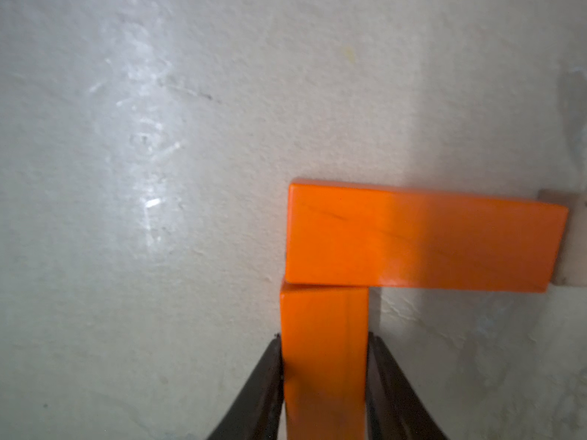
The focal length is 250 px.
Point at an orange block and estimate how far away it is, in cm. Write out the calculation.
Position in the image: (366, 236)
Edges: (287, 230), (559, 246)
Apparent size = sqrt((559 - 287)**2 + (246 - 230)**2) = 272 px
True size ~ 8.8 cm
Distance from the camera = focal length * true size / apparent size = 250 * 8.8 / 272 = 8.1 cm
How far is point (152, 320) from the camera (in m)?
0.091
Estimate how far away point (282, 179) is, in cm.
8.4
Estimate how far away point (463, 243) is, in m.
0.079
